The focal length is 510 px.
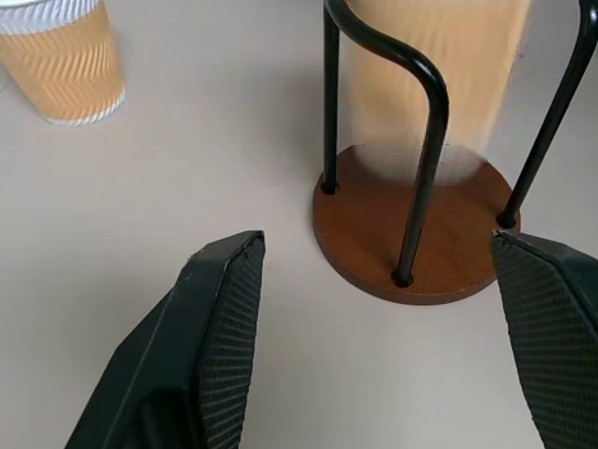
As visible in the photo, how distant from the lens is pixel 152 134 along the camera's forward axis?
30.4cm

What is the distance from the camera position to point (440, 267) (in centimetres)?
23.3

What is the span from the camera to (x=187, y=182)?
11.03 inches

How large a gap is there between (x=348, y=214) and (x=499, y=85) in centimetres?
9.7

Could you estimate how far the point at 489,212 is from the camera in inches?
9.87

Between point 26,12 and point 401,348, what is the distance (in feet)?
0.787

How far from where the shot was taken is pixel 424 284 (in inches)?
8.99

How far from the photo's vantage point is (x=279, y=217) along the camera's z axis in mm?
265

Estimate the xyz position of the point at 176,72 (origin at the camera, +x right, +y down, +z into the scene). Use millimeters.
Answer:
(-81, -102, 338)

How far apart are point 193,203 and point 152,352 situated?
8.27 inches

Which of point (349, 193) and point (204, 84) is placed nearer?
point (349, 193)

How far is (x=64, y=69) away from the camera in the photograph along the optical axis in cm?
28.1

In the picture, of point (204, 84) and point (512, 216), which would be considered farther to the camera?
point (204, 84)

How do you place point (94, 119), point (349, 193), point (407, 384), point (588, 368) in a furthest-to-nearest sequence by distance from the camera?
point (94, 119) → point (349, 193) → point (407, 384) → point (588, 368)

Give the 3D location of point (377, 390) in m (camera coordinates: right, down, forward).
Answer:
(0.033, 0.069, 0.209)

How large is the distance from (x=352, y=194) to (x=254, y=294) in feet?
0.566

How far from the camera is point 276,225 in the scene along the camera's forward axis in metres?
0.262

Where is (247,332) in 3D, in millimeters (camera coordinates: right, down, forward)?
(-9, 18, 86)

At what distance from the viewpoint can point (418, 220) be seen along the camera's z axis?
0.188m

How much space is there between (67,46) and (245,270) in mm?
239

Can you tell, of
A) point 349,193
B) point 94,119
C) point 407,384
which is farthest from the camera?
point 94,119

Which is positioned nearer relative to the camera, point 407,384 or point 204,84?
point 407,384

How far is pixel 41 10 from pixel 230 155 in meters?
0.117
